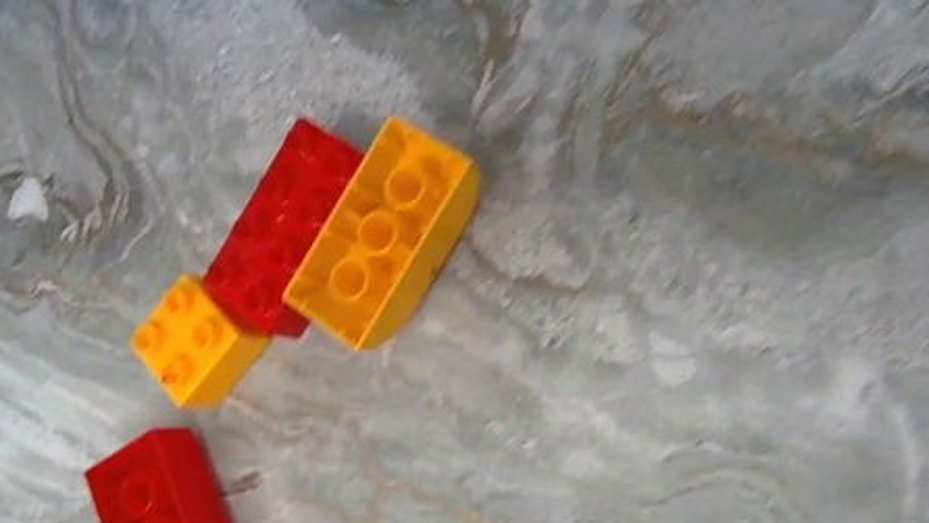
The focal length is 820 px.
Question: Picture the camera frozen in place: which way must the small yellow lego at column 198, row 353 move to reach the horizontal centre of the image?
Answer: right

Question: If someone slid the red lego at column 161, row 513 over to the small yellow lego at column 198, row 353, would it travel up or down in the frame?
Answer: up

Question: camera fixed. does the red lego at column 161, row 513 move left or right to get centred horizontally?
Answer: right

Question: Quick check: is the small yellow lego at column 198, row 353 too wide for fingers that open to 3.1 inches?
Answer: No

